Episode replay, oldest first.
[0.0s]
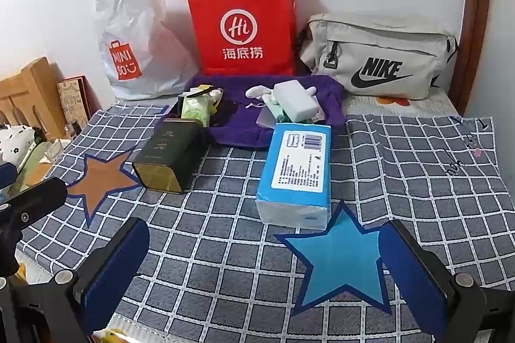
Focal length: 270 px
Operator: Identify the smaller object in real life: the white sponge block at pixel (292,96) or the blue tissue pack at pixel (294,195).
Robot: the white sponge block
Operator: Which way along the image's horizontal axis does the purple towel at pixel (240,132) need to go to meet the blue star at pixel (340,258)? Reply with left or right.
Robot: right
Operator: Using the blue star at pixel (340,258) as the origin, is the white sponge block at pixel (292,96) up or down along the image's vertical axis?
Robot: up
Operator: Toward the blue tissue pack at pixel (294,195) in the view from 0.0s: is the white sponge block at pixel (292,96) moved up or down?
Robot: down
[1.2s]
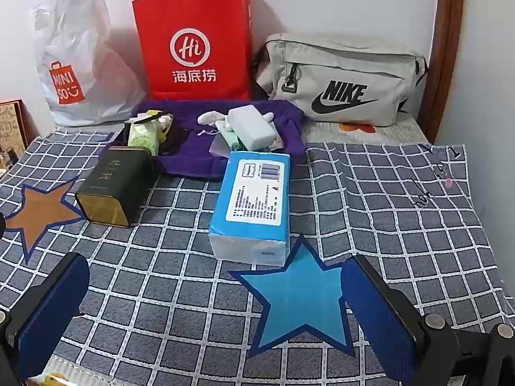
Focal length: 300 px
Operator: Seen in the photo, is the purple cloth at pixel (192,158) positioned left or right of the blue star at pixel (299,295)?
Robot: left
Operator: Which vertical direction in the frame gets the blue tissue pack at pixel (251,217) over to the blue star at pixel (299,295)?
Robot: down
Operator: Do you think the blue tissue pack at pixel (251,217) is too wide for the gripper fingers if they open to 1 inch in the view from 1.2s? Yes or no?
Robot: yes
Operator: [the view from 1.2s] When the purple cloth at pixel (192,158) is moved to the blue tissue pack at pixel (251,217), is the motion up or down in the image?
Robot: down
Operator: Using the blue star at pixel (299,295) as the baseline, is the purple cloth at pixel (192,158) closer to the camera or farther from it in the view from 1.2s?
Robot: farther
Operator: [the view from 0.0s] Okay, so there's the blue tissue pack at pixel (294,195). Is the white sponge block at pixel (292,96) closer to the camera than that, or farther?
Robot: farther
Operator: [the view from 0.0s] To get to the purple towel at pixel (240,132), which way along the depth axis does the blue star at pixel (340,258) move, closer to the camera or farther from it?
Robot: farther
